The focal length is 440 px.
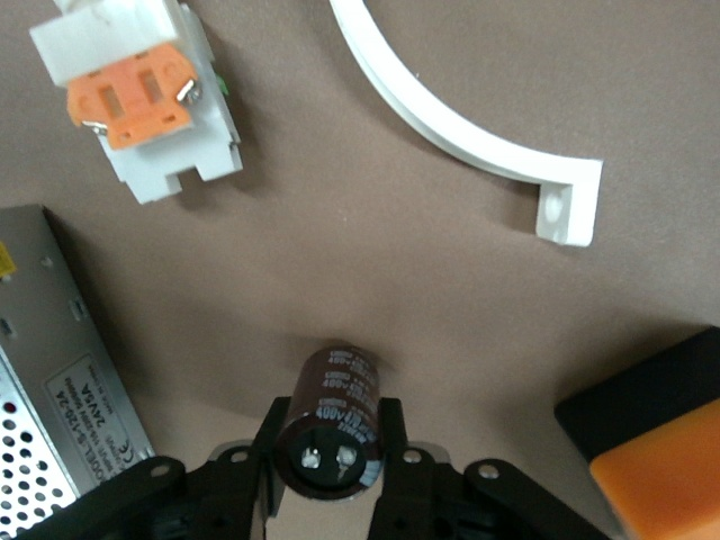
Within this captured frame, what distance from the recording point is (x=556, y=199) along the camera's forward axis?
13.0 cm

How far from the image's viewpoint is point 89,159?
0.143 metres

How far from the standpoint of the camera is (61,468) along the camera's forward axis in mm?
130

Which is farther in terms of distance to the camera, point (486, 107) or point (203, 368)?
point (203, 368)

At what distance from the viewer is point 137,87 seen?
0.363 ft

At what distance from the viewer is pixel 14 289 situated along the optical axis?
0.128m

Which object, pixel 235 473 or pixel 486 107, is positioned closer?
pixel 235 473

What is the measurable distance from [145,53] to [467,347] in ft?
0.441

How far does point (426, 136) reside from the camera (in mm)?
137

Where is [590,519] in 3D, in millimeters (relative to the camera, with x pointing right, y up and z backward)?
(95, -102, -181)

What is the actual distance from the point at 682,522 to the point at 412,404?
3.37 inches

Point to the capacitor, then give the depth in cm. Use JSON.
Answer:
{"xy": [339, 419], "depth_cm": 11.9}

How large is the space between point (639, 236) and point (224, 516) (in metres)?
0.151

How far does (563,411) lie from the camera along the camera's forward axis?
16.3 cm

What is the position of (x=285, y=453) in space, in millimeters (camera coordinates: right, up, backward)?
(-22, -50, -120)

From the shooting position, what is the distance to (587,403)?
16.0cm

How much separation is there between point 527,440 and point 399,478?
0.086m
